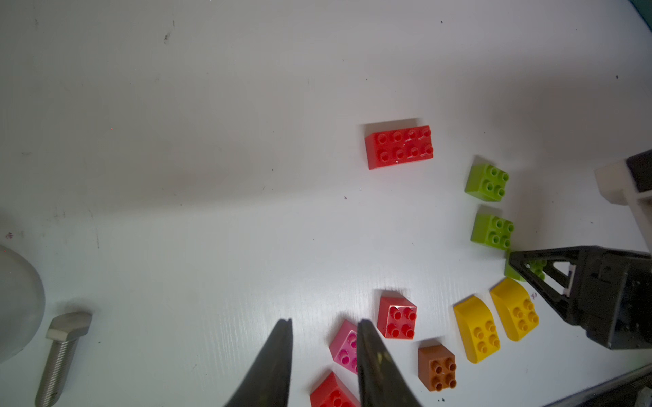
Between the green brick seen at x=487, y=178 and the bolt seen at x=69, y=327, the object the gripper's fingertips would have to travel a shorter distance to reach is the bolt.
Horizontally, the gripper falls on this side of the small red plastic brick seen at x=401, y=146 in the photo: left
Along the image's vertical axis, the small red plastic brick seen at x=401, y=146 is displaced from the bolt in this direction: up.
